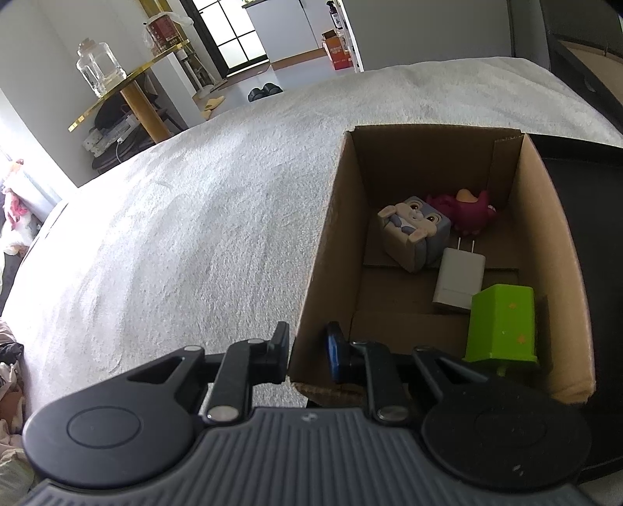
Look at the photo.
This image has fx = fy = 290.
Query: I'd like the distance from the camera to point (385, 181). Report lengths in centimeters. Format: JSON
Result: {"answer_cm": 22.3}
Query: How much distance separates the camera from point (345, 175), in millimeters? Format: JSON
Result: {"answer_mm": 177}
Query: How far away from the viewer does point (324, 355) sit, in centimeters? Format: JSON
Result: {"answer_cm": 14.0}
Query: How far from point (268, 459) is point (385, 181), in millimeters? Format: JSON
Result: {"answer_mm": 216}
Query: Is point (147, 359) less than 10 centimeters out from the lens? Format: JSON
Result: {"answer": false}
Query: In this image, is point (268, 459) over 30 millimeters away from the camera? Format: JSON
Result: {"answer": true}
